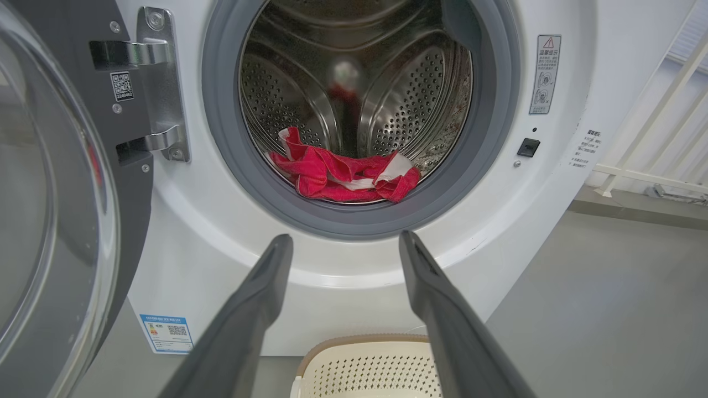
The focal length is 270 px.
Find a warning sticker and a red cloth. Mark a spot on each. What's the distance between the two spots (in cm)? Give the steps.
Warning sticker: pixel (549, 40), depth ~ 24.8 cm
Red cloth: pixel (335, 177), depth ~ 38.5 cm
Offset across the image ~ 24.4 cm
Depth offset = 38.5 - 24.8 = 13.7 cm
Distance = sqrt(offset across the image**2 + depth offset**2) = sqrt(24.4**2 + 13.7**2) = 28.0 cm
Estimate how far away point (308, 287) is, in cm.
36.9
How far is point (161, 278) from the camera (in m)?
0.33
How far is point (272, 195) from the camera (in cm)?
30.6
